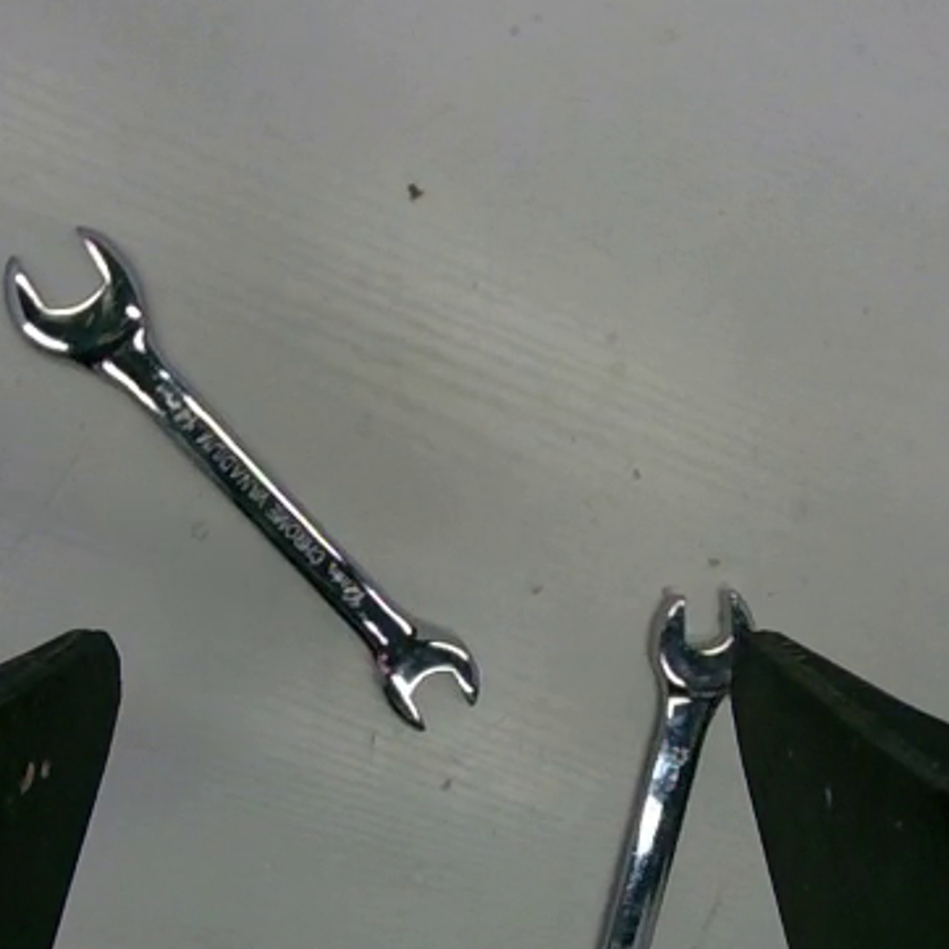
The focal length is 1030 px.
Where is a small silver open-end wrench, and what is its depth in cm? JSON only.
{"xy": [100, 331], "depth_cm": 23.3}
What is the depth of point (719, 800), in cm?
28.7
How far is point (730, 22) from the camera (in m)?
0.260
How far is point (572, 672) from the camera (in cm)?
27.1
